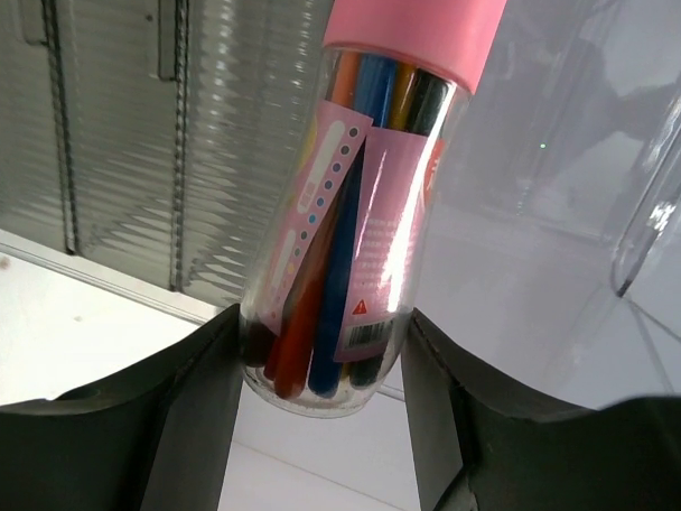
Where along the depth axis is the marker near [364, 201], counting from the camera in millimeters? 108
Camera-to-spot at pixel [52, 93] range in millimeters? 163
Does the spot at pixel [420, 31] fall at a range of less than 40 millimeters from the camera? No
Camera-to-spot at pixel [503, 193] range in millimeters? 308
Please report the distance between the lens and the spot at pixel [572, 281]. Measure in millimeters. 352
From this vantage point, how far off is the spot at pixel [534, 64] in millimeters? 264
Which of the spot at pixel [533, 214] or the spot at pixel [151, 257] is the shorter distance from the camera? spot at pixel [151, 257]
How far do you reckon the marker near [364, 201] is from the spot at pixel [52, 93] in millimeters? 135
